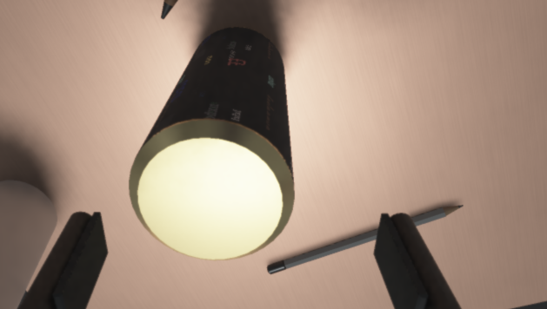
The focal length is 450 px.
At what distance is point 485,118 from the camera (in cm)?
27.1

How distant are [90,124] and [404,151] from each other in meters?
0.193

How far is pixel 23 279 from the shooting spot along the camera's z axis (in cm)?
24.7

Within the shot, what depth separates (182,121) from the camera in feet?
0.431

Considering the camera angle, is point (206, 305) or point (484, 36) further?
point (206, 305)

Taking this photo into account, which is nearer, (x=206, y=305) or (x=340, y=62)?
(x=340, y=62)

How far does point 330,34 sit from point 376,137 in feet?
0.228

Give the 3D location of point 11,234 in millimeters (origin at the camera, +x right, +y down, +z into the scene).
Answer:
(-151, 46, 248)

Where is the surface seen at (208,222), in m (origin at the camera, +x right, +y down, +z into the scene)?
(-0.021, 0.022, 0.142)

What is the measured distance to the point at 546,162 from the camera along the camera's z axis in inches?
11.23

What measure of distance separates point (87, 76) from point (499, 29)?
8.97 inches

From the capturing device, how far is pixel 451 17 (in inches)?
9.65

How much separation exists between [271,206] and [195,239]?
0.028 metres

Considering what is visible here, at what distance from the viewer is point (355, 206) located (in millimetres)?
300

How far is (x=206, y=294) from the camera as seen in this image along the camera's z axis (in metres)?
0.337

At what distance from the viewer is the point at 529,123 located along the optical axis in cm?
27.3
